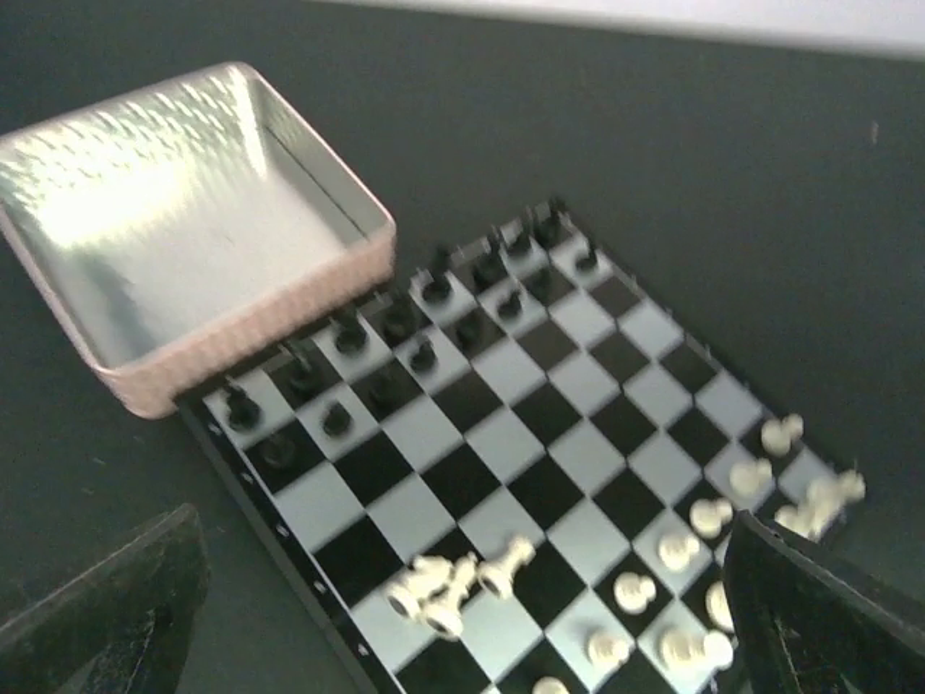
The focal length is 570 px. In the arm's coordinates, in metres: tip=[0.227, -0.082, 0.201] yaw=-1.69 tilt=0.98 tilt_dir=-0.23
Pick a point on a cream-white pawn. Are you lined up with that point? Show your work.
Cream-white pawn: pixel (496, 574)
Where the gripper would land if it went straight down: (403, 628)
Offset right in the image ≈ 0.040 m
Offset up in the image ≈ 0.021 m
Image right, in the arm's axes = (cos(yaw), sin(yaw)) = (cos(-1.69), sin(-1.69)) = (-0.119, -0.993)
Image up, in the arm's axes = (-sin(yaw), cos(yaw)) = (0.993, -0.119)
Move = offset right · image right + offset up · image up = 0.040 · (-0.119, -0.993) + 0.021 · (0.993, -0.119) = (0.016, -0.042) m
New position = tip + move = (0.227, -0.082) + (0.016, -0.042) = (0.243, -0.124) m
Distance to move = √(0.016² + (-0.042)²) = 0.045 m
Lined up (within 0.02 m)? 0.045 ≥ 0.02, so no
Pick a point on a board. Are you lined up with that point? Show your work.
Board: pixel (570, 425)
Where the gripper would land if it went straight down: (403, 628)
Offset right in the image ≈ 0.085 m
Offset up in the image ≈ 0.103 m
Image right, in the arm's axes = (cos(yaw), sin(yaw)) = (cos(-1.69), sin(-1.69)) = (-0.119, -0.993)
Image up, in the arm's axes = (-sin(yaw), cos(yaw)) = (0.993, -0.119)
Move = offset right · image right + offset up · image up = 0.085 · (-0.119, -0.993) + 0.103 · (0.993, -0.119) = (0.092, -0.097) m
New position = tip + move = (0.227, -0.082) + (0.092, -0.097) = (0.319, -0.179) m
Distance to move = √(0.092² + (-0.097)²) = 0.134 m
Lined up (within 0.02 m)? 0.134 ≥ 0.02, so no
